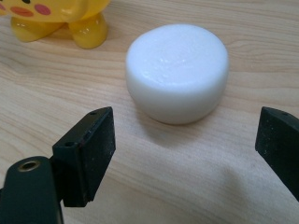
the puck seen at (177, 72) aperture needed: 5.9 cm.
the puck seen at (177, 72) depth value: 11.2 cm.
